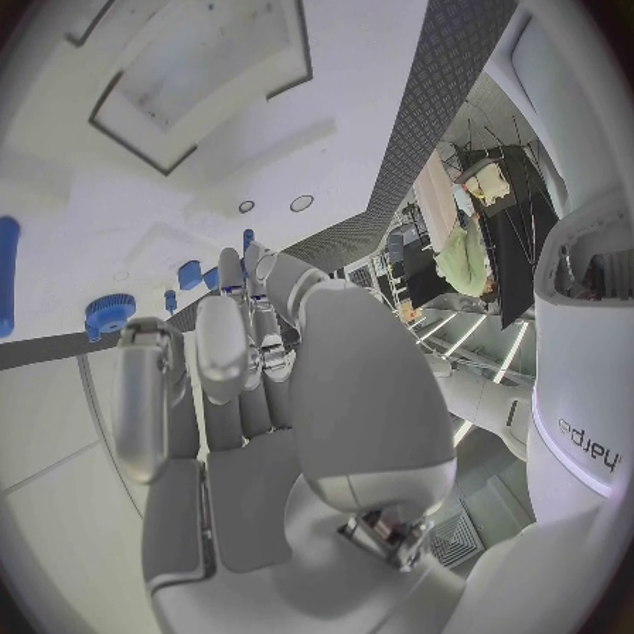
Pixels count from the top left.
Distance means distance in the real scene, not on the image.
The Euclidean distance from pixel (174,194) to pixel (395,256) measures 77.1 inches.
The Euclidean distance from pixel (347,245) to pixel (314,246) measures 4.3 inches.
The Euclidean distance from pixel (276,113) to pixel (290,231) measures 5.4 inches.
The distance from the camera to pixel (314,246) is 12.4 inches.
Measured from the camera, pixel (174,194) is 3.2 inches away.
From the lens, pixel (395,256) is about 70.2 inches away.
